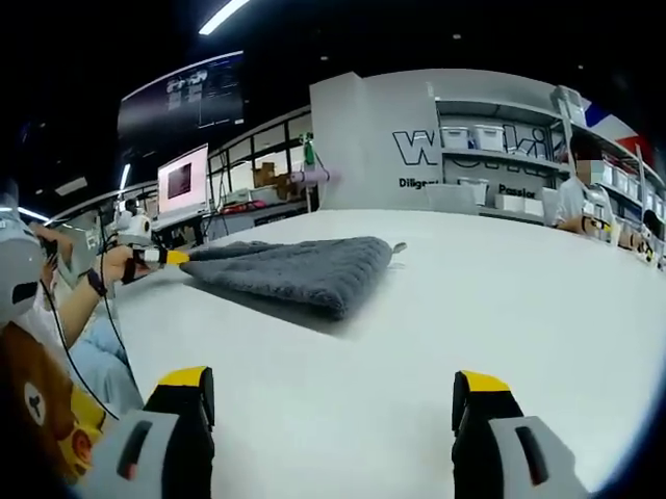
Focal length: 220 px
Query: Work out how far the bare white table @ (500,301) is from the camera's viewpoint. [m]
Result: About 0.219 m.
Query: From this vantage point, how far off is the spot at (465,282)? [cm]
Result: About 28.3 cm.
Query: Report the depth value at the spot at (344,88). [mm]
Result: About 2244 mm.
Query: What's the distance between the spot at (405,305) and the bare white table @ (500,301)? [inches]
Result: About 5.1 in.
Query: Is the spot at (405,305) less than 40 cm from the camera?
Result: Yes.
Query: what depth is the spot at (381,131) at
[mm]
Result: About 2375 mm.
